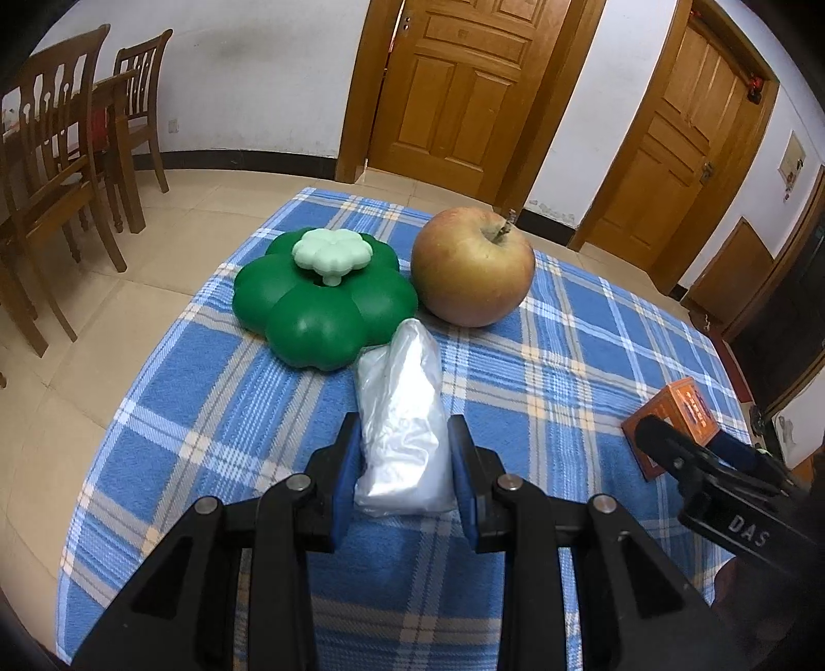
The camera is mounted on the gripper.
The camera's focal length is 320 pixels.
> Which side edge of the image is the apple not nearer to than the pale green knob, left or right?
left
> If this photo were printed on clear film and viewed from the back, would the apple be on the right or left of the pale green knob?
left
